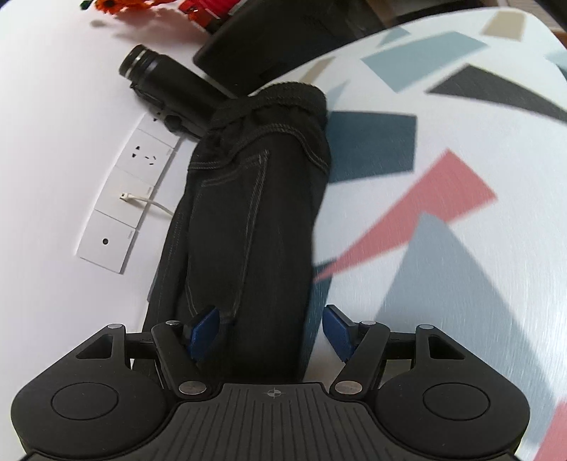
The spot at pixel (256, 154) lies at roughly 219 millimetres from the camera.
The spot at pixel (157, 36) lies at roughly 422 millimetres from the camera.
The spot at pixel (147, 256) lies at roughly 466 millimetres from the camera.
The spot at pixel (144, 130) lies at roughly 439 millimetres from the camera.
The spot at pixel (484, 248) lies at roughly 117 millimetres from the camera.
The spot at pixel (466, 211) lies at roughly 132 millimetres from the camera.
